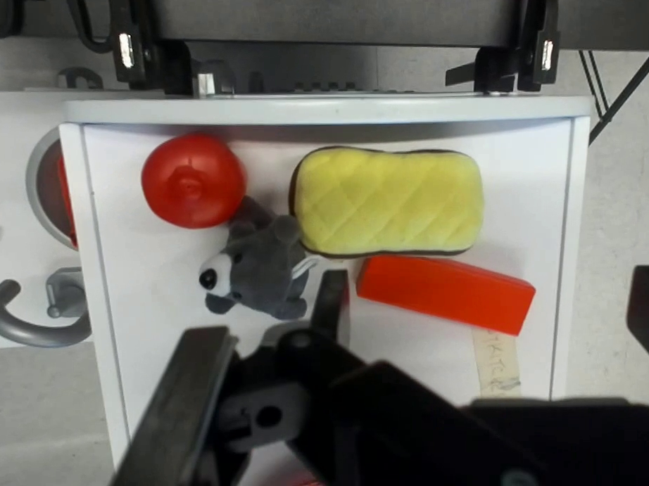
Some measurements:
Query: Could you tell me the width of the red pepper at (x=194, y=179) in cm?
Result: It measures about 4.0cm.
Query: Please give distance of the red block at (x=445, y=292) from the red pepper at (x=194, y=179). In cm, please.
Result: They're about 13.4cm apart.
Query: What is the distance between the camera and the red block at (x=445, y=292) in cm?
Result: I'd estimate 26.9cm.
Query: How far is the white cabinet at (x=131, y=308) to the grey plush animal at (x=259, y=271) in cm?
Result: Approximately 9.2cm.
